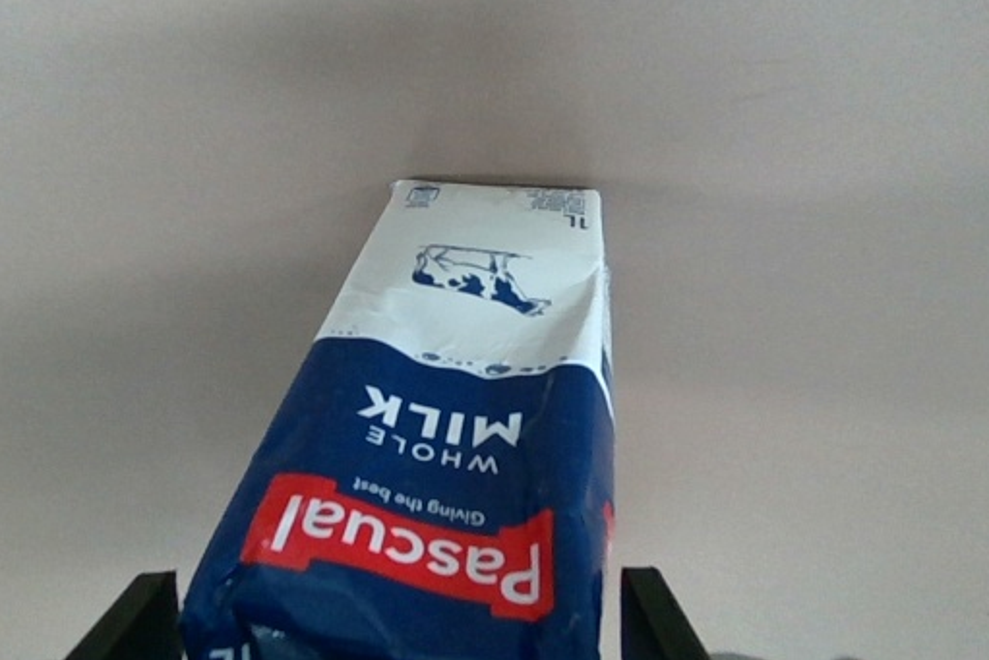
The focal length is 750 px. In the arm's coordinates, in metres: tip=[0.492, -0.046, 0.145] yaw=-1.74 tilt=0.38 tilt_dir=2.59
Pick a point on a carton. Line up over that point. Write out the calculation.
Carton: at (446, 480)
Spot straight below the gripper: (472, 293)
Gap right in the picture ≈ 0.011 m, ignoring height (the point only appears left of the landing spot because of the viewpoint)
Gap up in the picture ≈ 0.030 m, ignoring height (the point only appears below the landing spot because of the viewpoint)
Picture right, in the arm's axes = (cos(yaw), sin(yaw)) = (cos(-1.74), sin(-1.74)) = (-0.168, -0.986)
Picture up, in the arm's axes = (-sin(yaw), cos(yaw)) = (0.986, -0.168)
Move = gap right * picture right + gap up * picture up = 0.011 * (-0.168, -0.986) + 0.030 * (0.986, -0.168) = (0.028, -0.016) m
New position = tip + move = (0.492, -0.046) + (0.028, -0.016) = (0.520, -0.062) m
Distance to move = sqrt(0.028^2 + (-0.016)^2) = 0.032 m
Lined up already (within 0.02 m)? 0.032 >= 0.02, so no
